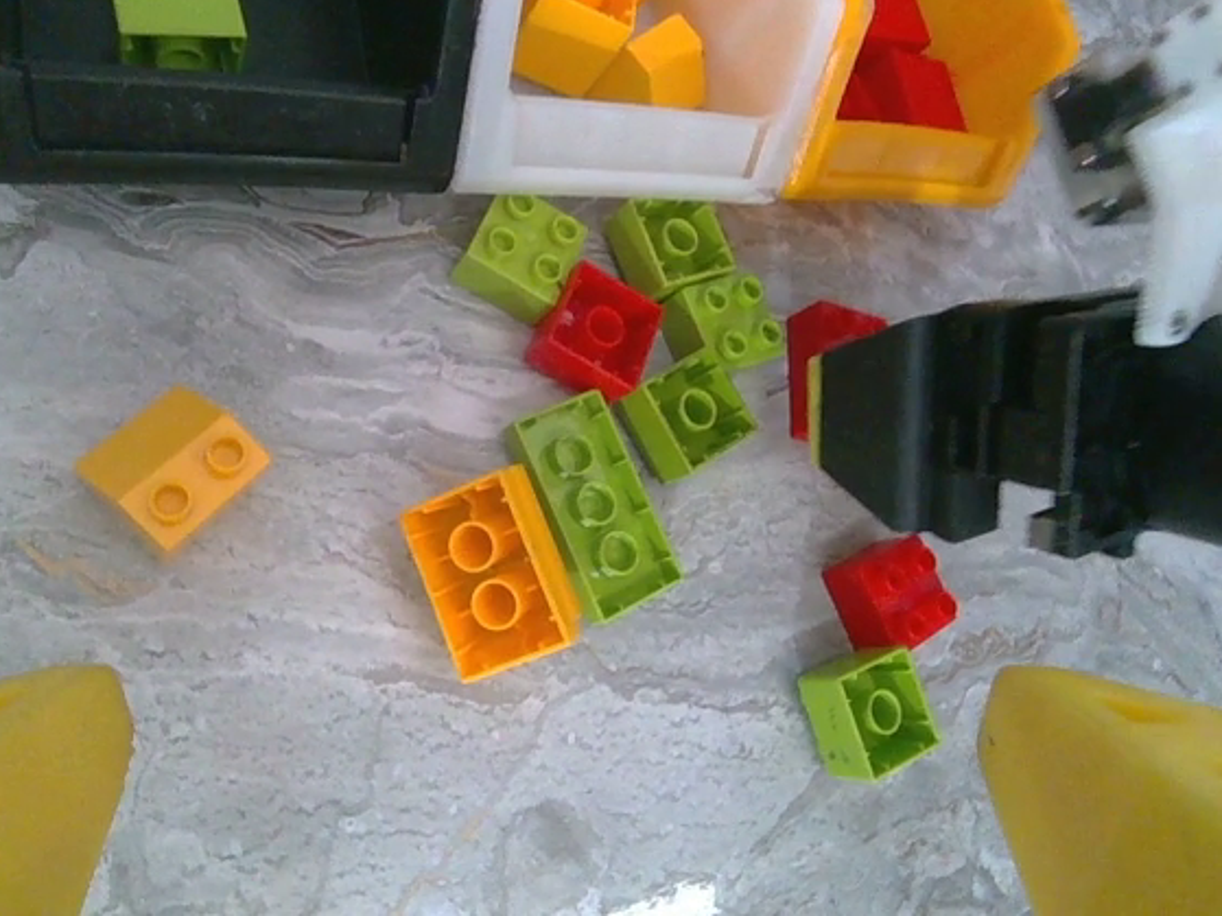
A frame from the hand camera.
If a robot that mixes up left and right were told to grab the one on the right in this view, which of the long green lego located at column 593, row 501 or the red lego located at column 888, row 589 would it grab?
the long green lego
If the image were flipped top to bottom before planning, on which side, right or left, would the single orange-yellow lego located at column 171, row 468 appear?
left
After rotating the photo 90 degrees counterclockwise, is the single orange-yellow lego located at column 171, row 468 higher or lower than the red lego located at column 888, row 589?
lower
